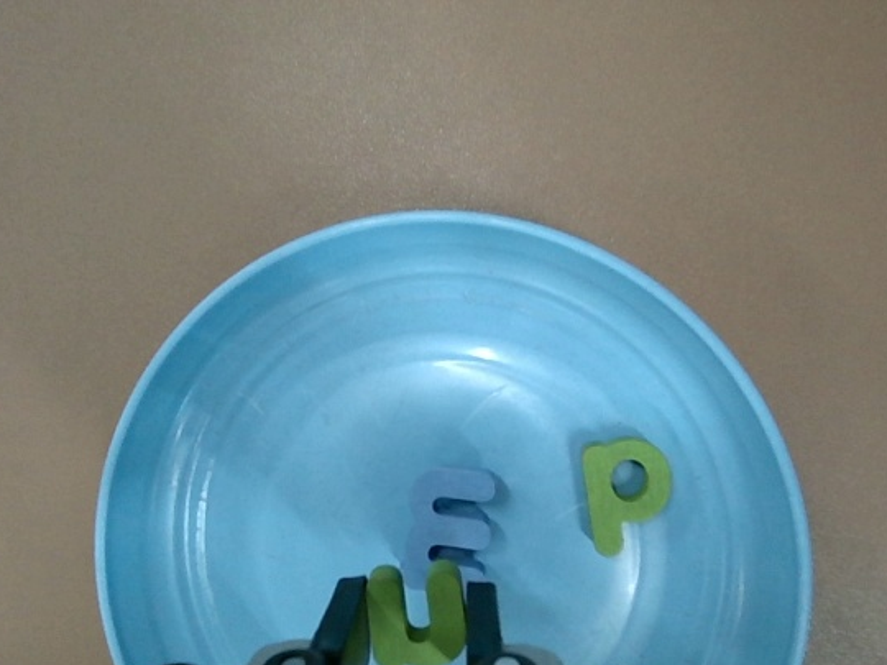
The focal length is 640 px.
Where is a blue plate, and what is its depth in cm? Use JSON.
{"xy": [396, 345], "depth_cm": 19.0}
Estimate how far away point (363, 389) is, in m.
0.195
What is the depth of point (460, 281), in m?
0.181
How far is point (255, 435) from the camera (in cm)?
19.8
